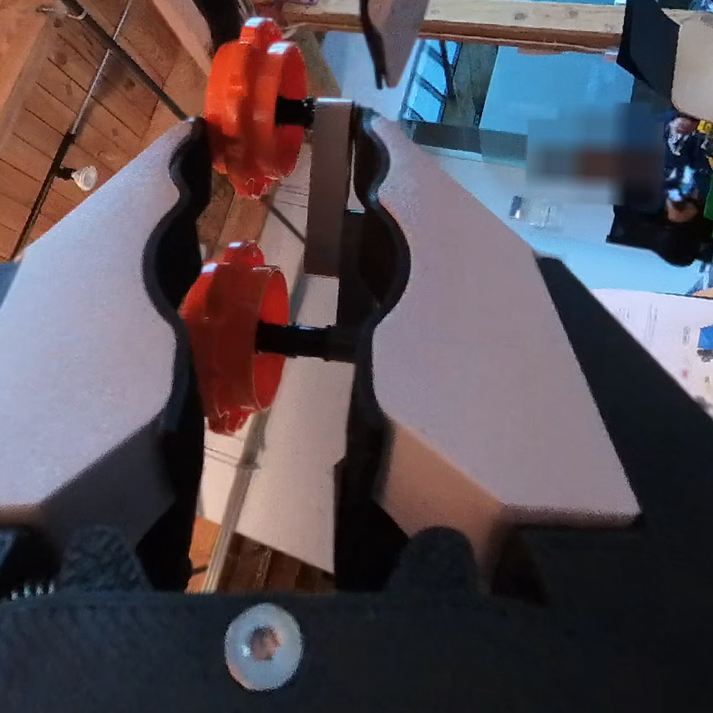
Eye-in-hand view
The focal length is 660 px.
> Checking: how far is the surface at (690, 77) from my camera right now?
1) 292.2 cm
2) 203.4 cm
2)
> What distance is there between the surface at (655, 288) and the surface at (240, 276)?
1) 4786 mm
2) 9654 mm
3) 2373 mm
1)
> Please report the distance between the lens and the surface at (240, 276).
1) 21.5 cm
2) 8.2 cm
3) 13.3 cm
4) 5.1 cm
3)
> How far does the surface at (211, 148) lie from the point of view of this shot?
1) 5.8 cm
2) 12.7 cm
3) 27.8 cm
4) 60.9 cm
2)
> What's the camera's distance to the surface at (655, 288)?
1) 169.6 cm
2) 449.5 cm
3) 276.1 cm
2)
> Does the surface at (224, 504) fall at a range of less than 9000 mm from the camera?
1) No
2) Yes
2)
